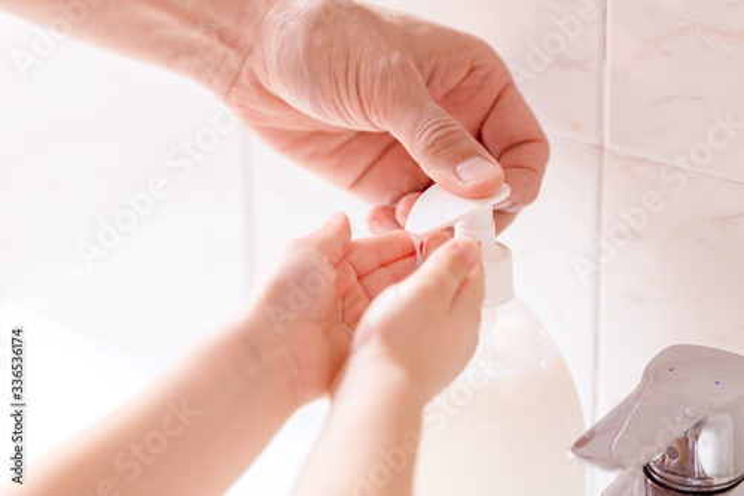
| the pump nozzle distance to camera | 669 millimetres |
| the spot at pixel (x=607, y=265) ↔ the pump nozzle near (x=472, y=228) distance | 107 millimetres |
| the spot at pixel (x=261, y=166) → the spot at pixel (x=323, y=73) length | 192 millimetres |
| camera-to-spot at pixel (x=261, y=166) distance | 946 millimetres |
